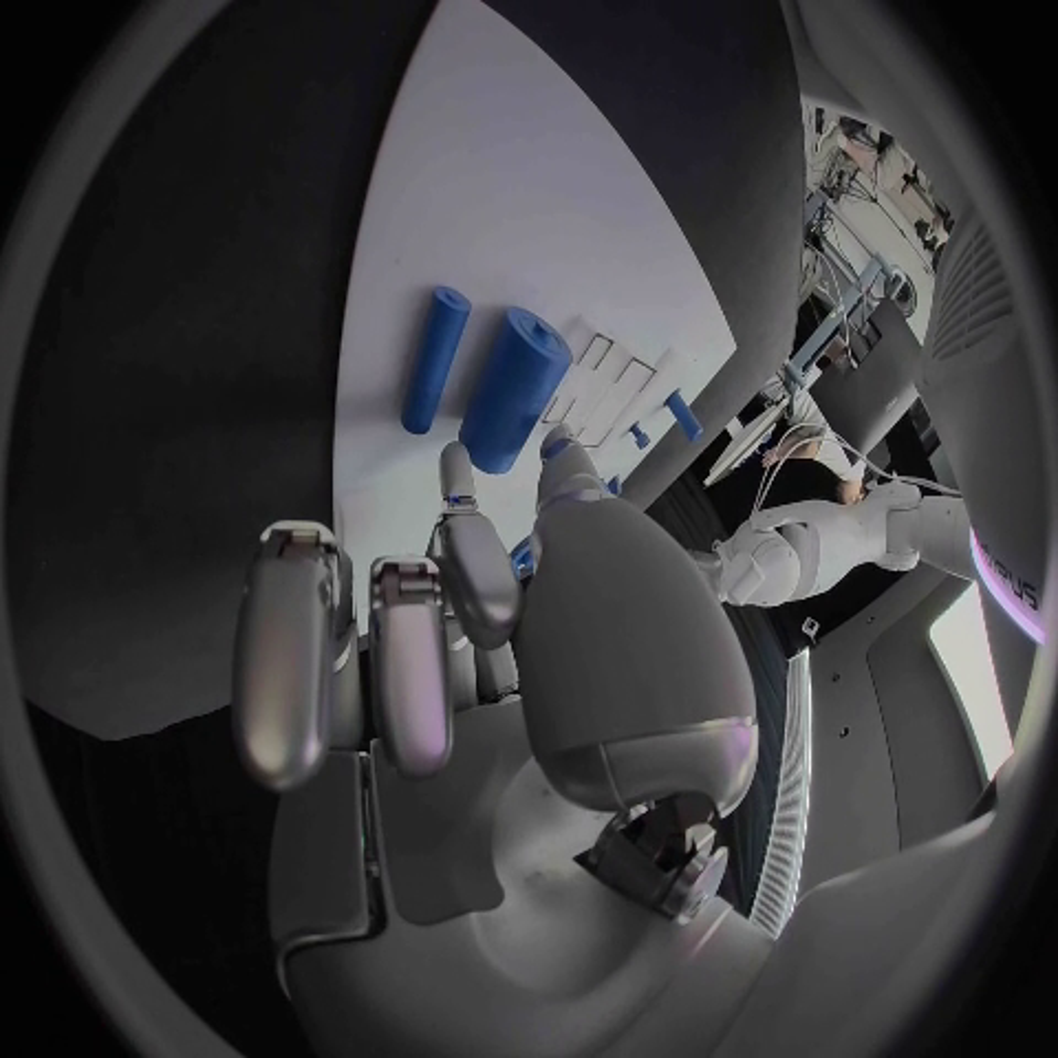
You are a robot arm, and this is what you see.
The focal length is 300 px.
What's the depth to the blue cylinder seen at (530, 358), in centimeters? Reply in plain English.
In this image, the depth of the blue cylinder seen at (530, 358) is roughly 10.6cm.
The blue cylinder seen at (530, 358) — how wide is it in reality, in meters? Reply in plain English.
In reality, the blue cylinder seen at (530, 358) is 0.031m wide.
